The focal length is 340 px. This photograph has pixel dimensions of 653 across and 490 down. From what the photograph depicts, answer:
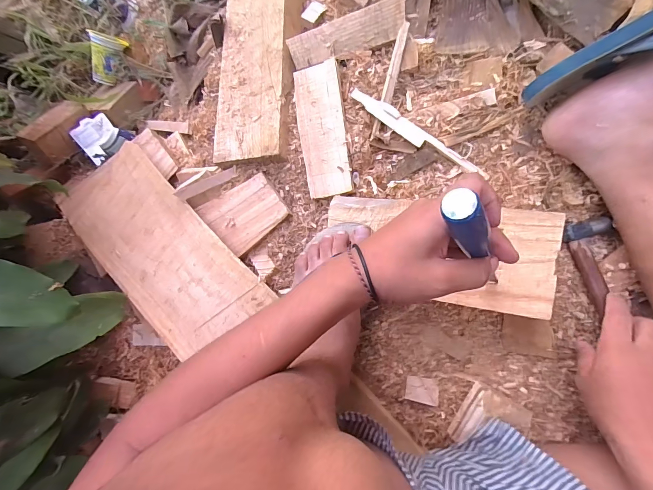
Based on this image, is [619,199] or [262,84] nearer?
[619,199]

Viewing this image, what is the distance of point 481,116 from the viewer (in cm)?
45.4

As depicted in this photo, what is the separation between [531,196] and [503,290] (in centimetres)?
13.4

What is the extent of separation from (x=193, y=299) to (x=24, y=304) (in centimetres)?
19.3

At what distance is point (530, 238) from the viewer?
37.1 cm

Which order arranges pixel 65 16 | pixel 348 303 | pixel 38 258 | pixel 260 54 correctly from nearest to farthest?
pixel 348 303
pixel 260 54
pixel 38 258
pixel 65 16

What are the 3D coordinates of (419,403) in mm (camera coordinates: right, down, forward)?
(119, 202, 439)

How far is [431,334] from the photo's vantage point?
0.45 meters

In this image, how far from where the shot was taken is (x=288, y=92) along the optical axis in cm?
53.0

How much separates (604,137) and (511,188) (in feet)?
0.34

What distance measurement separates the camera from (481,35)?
1.589ft

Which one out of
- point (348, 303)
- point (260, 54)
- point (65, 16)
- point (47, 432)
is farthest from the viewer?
point (65, 16)

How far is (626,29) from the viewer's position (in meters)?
0.33

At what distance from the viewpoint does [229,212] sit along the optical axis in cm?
53.6

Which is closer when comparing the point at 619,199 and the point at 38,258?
the point at 619,199

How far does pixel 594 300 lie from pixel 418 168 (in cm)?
26.1

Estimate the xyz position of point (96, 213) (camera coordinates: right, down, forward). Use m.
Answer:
(-0.403, -0.056, 0.603)

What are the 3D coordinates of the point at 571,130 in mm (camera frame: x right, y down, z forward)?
(264, -123, 372)

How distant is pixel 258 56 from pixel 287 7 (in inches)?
3.98

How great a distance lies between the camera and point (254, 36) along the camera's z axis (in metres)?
0.56

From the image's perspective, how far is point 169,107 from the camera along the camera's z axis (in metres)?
0.70

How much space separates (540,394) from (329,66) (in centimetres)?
50.7
